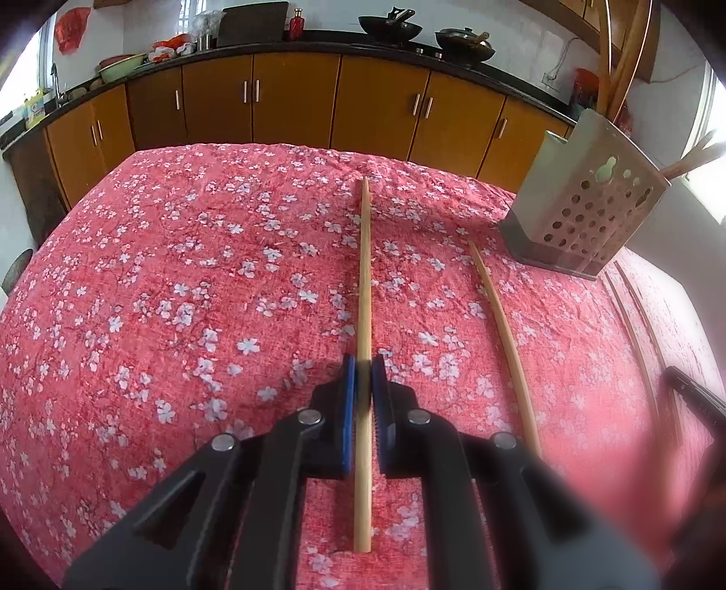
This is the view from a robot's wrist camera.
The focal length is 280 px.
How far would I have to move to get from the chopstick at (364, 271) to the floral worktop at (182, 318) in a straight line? 10.8 cm
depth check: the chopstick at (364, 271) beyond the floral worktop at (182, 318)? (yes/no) yes
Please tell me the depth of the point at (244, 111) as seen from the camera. 98.3 cm
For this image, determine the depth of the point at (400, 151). 118.2 cm
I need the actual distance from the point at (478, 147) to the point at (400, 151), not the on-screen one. 38.7 cm
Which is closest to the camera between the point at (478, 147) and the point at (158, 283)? the point at (158, 283)
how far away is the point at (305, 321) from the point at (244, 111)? 130.1 cm
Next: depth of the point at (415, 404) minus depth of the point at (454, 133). -99.9 cm
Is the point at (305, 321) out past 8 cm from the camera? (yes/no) yes
